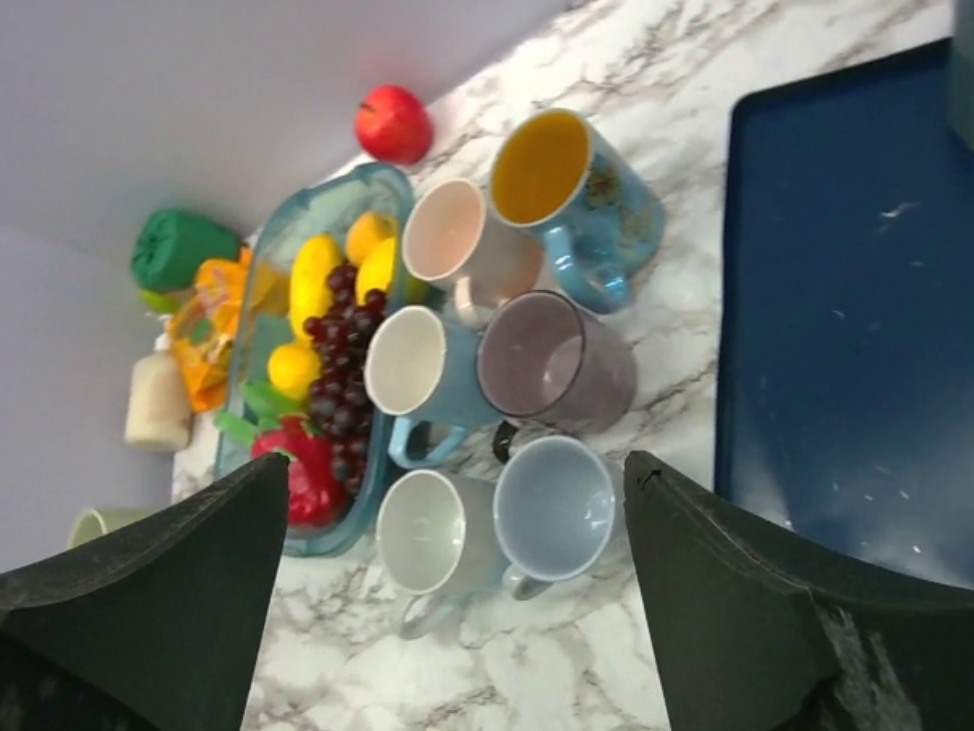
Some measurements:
**Where should a robot be, right or left of the dark blue tray at pixel 854,409, to push it away from the side edge of the picture it's nearest?**
right

**Hooking the dark blue tray at pixel 854,409 and towing it rightward across the picture would take it which way, away from the centre or toward the centre?**
away from the centre

